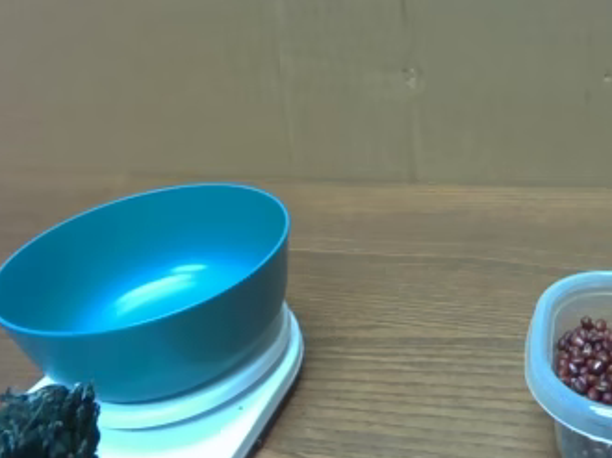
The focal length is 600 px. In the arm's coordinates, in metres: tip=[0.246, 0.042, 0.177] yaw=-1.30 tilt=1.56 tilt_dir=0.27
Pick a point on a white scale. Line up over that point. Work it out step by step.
White scale: pixel (186, 425)
Where the gripper would land: below the picture
Gap right in the picture ≈ -0.126 m
Gap up in the picture ≈ 0.169 m
Picture right, in the arm's axes = (cos(yaw), sin(yaw)) = (cos(-1.30), sin(-1.30)) = (0.267, -0.964)
Picture up, in the arm's axes = (-sin(yaw), cos(yaw)) = (0.964, 0.267)
Move = gap right · picture right + gap up · picture up = -0.126 · (0.267, -0.964) + 0.169 · (0.964, 0.267) = (0.129, 0.167) m
New position = tip + move = (0.246, 0.042) + (0.129, 0.167) = (0.375, 0.209) m
Distance to move = √(0.129² + 0.167²) = 0.211 m
Lined up to begin with (within 0.02 m)? 0.211 ≥ 0.02, so no
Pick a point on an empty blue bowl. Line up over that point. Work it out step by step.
Empty blue bowl: pixel (143, 284)
Where the gripper would land: below the picture
Gap right in the picture ≈ -0.187 m
Gap up in the picture ≈ 0.279 m
Picture right, in the arm's axes = (cos(yaw), sin(yaw)) = (cos(-1.30), sin(-1.30)) = (0.267, -0.964)
Picture up, in the arm's axes = (-sin(yaw), cos(yaw)) = (0.964, 0.267)
Move = gap right · picture right + gap up · picture up = -0.187 · (0.267, -0.964) + 0.279 · (0.964, 0.267) = (0.219, 0.255) m
New position = tip + move = (0.246, 0.042) + (0.219, 0.255) = (0.465, 0.297) m
Distance to move = √(0.219² + 0.255²) = 0.336 m
Lined up to begin with (within 0.02 m)? 0.336 ≥ 0.02, so no
